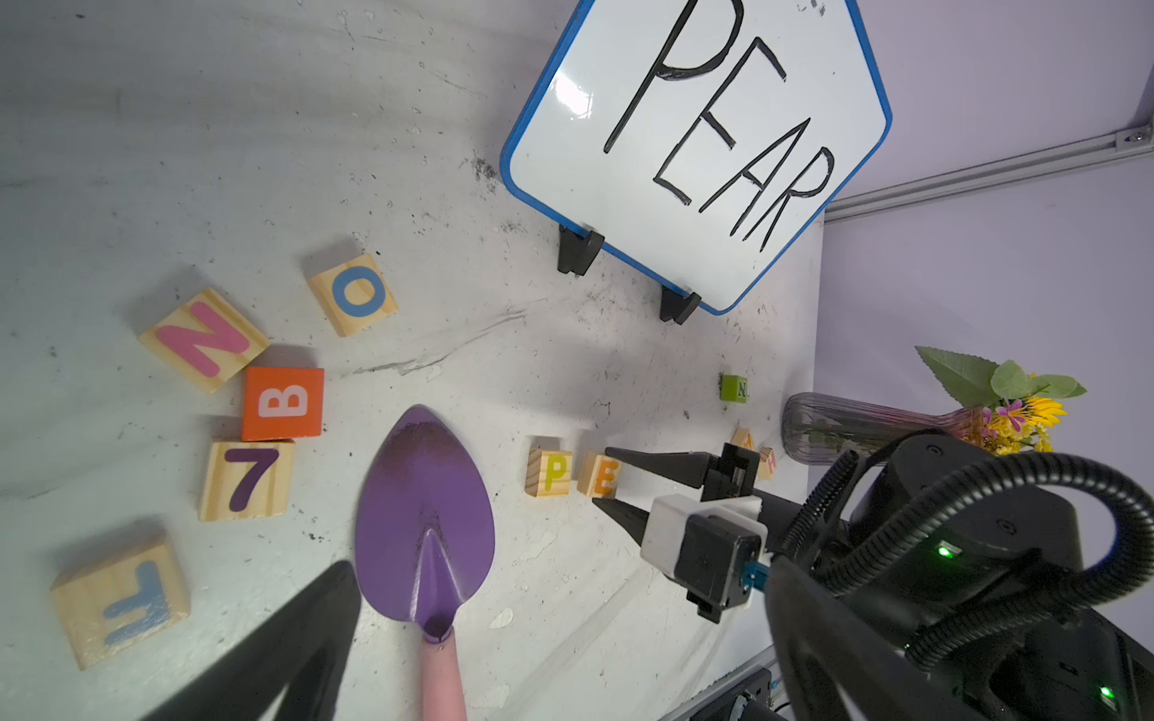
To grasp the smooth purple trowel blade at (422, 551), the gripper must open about 7.7 cm.
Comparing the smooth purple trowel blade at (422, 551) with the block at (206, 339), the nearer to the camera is the block.
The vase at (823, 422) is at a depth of 59.3 cm.
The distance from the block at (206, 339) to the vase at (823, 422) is 68.3 cm.
